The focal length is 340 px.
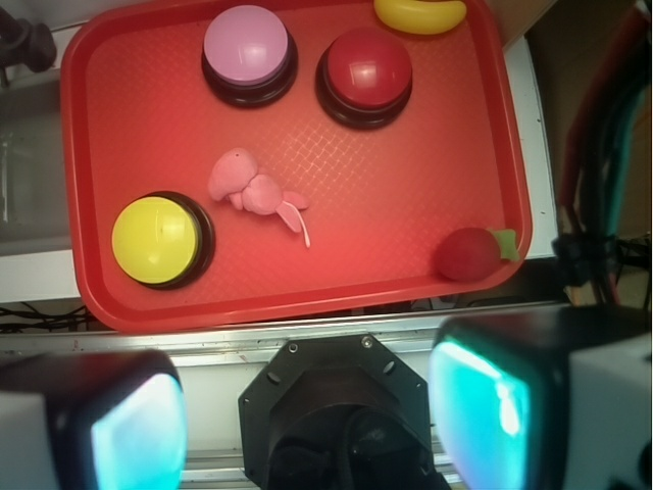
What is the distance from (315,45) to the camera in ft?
1.014

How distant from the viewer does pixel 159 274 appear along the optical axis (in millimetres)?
262

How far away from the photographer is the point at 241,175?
26.9 cm

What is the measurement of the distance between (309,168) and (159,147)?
0.138m

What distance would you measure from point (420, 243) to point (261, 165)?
159mm

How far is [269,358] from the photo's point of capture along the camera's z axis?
0.907ft

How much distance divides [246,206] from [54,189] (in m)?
0.187

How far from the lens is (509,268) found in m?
0.290

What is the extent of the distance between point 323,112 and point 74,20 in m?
0.267

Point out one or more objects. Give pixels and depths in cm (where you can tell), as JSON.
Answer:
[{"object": "pink plush toy", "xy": [251, 191], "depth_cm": 27.1}, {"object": "red ball", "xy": [468, 253], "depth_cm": 27.4}, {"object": "yellow banana-shaped toy", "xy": [420, 13]}, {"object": "pink button", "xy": [246, 46], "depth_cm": 27.1}, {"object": "red tray", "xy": [430, 203], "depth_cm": 30.4}, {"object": "yellow button", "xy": [156, 240], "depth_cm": 25.9}]

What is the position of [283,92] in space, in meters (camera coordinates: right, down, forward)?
(-0.025, -0.143, 0.302)

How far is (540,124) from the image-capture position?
310mm

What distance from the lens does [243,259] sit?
0.298 m

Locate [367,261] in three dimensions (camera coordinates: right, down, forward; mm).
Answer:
(51, 11, 301)

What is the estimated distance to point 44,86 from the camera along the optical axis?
301mm
